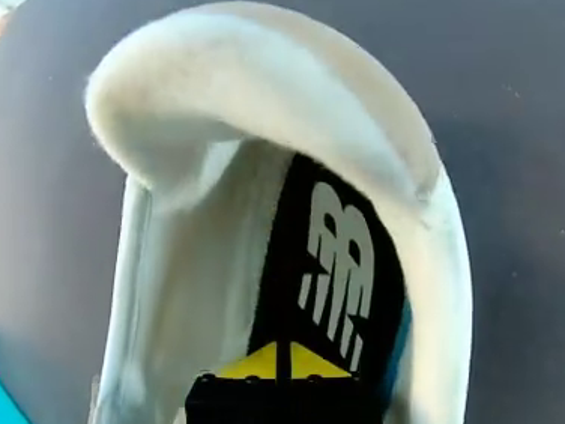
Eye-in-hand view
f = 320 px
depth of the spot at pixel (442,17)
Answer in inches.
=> Approx. 5.4 in
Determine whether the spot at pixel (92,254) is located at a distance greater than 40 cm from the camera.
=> No
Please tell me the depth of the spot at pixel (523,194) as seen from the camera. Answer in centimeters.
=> Approx. 11.6 cm
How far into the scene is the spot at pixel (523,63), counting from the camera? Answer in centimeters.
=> Approx. 12.0 cm
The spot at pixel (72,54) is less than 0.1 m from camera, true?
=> No
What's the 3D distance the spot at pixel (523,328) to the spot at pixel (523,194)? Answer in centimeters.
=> Approx. 6.2 cm
